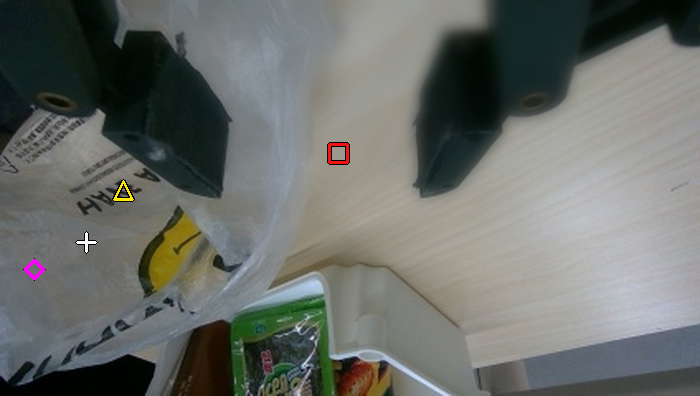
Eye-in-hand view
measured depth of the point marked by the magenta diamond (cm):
22.2
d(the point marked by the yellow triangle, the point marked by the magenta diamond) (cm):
6.9
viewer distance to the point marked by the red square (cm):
21.7
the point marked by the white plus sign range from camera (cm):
23.8
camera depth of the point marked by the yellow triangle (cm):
24.9
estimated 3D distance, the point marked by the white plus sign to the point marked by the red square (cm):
18.1
